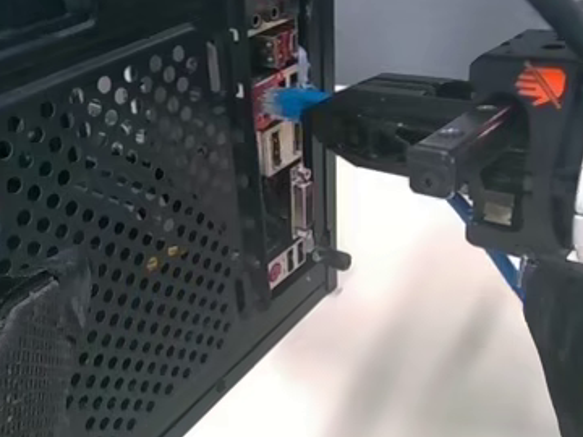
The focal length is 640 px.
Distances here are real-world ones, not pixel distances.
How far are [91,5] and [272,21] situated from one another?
0.288 ft

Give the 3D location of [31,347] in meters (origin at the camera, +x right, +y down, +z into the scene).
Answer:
(-0.032, 0.016, 0.077)

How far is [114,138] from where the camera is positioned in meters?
0.20

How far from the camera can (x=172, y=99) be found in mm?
213

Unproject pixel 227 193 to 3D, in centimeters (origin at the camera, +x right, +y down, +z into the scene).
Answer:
(-2.6, -1.0, 25.2)

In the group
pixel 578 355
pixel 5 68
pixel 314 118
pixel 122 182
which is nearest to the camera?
pixel 578 355

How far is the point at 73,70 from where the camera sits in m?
0.18

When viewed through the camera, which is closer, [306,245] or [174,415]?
[174,415]

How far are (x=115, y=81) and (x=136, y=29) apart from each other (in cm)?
1.7

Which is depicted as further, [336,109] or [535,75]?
[336,109]

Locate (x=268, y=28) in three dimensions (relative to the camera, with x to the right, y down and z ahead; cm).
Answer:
(-0.9, -7.3, 24.6)

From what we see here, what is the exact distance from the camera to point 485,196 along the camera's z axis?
0.19m

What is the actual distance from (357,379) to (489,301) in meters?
0.09

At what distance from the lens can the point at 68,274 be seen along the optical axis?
0.301ft

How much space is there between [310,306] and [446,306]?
0.07 meters

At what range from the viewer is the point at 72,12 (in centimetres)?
17.3

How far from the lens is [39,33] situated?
6.59 inches

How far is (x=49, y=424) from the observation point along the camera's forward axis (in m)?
0.08

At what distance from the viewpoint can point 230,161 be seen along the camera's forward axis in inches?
9.80

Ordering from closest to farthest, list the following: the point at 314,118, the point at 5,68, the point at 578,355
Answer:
the point at 578,355 < the point at 5,68 < the point at 314,118

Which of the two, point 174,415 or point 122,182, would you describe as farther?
point 174,415

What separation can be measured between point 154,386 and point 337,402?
0.275 ft
